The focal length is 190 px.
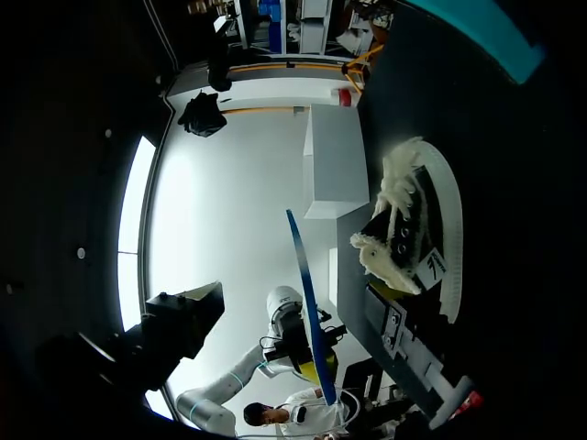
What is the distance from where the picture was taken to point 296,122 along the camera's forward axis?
181.7 centimetres

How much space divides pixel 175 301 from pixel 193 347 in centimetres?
2.4

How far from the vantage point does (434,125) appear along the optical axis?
0.624ft

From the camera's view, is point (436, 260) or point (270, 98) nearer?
point (436, 260)

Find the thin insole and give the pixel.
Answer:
(306, 292)

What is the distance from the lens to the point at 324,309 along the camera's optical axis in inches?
59.43

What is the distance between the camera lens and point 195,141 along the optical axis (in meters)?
1.764

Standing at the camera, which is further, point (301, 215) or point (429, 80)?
point (301, 215)

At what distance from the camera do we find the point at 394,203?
18.4 centimetres

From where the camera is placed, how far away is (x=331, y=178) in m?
0.453

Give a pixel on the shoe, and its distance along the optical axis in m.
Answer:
(408, 238), 0.168 m

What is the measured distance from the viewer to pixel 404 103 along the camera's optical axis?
25.2 cm

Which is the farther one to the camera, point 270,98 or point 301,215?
point 270,98

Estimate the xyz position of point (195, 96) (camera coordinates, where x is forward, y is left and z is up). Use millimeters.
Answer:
(1789, 1220, 1490)

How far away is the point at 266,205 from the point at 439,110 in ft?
5.038

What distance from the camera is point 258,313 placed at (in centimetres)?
146.6

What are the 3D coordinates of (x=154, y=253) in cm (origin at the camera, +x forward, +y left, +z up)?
(153.3, 140.6, -35.2)

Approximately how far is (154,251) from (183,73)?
90.12 inches

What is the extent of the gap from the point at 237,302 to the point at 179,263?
25.55 inches
